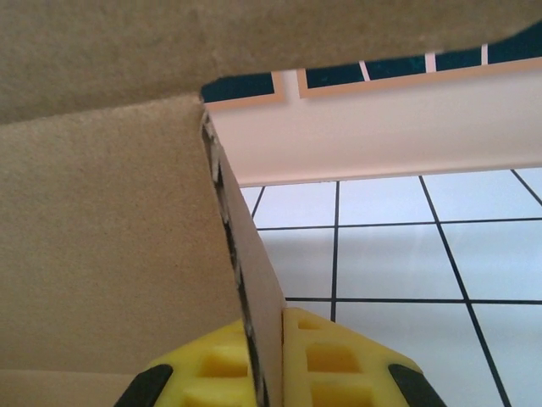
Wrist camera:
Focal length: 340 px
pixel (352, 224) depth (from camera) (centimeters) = 35
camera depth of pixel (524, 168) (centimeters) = 38
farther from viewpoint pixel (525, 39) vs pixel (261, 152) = pixel (261, 152)
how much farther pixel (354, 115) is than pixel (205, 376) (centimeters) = 36
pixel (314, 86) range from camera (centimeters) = 42
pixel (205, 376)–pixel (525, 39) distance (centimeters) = 45
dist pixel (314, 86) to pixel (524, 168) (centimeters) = 26
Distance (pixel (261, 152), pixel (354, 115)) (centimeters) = 14
